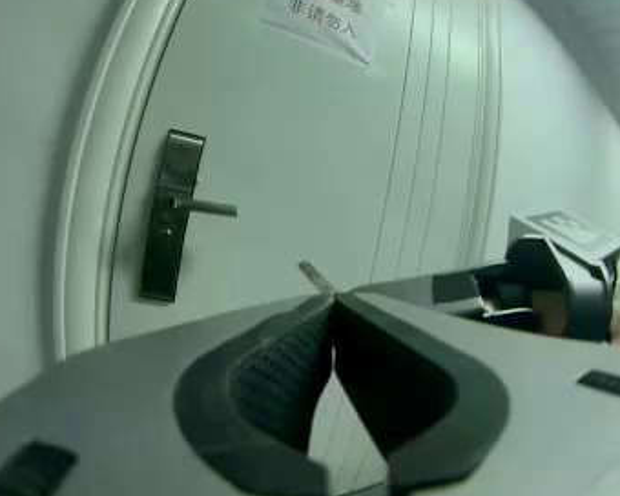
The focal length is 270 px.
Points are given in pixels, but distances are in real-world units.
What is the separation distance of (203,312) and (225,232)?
7.24 inches

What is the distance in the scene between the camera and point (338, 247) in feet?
2.243

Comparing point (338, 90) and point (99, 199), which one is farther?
point (338, 90)

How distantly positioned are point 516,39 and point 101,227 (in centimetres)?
163.7

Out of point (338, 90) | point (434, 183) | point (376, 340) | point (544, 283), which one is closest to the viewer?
point (376, 340)

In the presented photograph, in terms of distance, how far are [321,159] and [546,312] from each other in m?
0.549

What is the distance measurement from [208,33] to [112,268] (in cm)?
53.3

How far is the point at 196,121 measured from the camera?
1.631 ft

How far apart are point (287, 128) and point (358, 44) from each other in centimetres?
30.7

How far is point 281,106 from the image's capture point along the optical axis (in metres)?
0.547

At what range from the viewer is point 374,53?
0.584 meters

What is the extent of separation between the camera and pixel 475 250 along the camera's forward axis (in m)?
0.862

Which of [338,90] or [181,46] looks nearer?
[181,46]

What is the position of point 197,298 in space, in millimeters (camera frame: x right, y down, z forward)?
(-238, 114, 593)

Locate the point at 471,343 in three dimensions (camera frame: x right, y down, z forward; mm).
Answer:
(45, 30, 74)

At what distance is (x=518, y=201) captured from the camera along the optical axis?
0.965 meters

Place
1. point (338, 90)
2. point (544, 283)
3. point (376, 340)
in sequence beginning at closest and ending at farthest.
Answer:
point (376, 340) → point (544, 283) → point (338, 90)

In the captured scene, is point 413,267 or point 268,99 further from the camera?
point 413,267

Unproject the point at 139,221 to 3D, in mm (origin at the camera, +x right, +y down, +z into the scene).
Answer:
(-339, -36, 511)

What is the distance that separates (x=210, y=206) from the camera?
1.640ft

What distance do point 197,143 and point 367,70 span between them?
1.508ft

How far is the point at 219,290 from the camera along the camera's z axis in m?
0.607

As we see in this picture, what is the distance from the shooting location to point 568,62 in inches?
39.46
